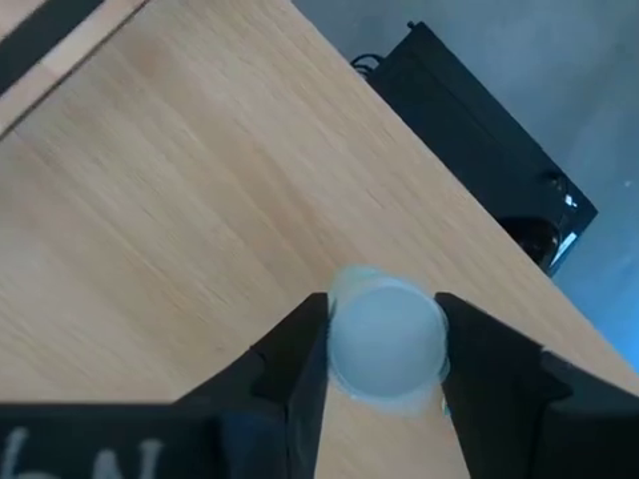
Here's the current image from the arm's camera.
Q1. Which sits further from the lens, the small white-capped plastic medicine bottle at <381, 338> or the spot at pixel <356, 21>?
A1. The spot at pixel <356, 21>

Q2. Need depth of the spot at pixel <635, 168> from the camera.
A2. 47.2 in

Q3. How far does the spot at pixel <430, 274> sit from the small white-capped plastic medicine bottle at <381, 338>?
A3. 3.7 in

